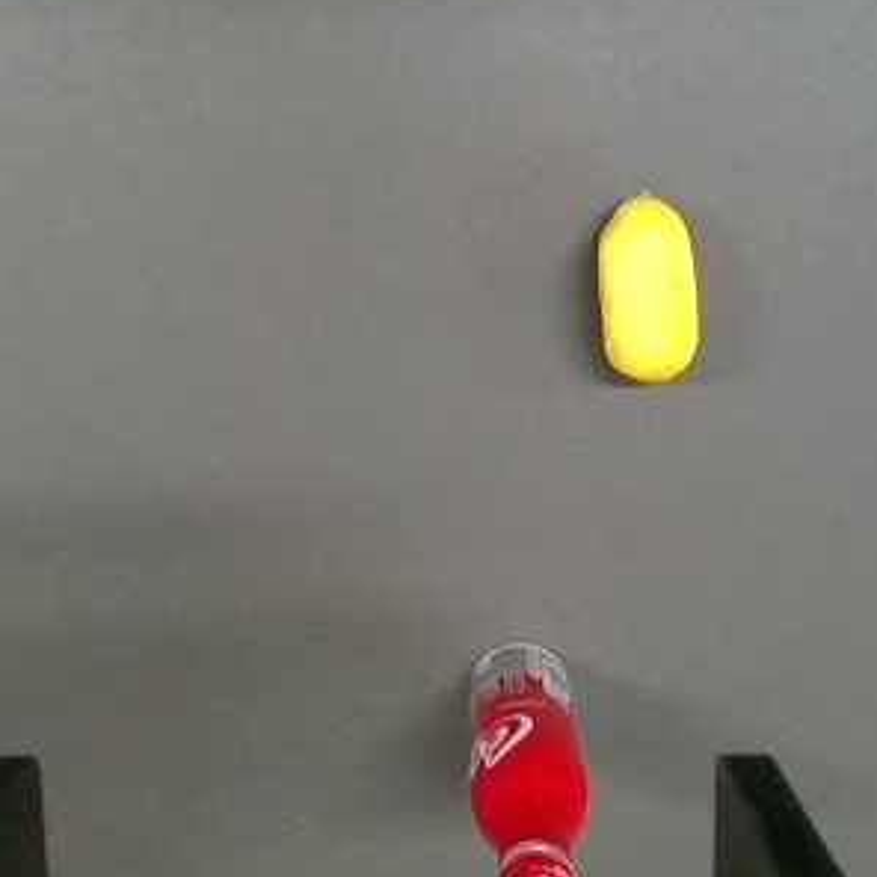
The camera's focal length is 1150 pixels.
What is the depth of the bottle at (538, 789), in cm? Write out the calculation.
Actual size ≈ 5.1 cm
Endpoints: (472, 789), (588, 789)
Size in pixels = 588 − 472 = 116 px
Distance from the camera = focal length × actual size / size in pixels = 1150 × 5.1 / 116 = 50.6 cm
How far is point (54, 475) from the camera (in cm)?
59.2
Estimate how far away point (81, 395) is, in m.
0.584
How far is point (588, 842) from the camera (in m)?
0.630
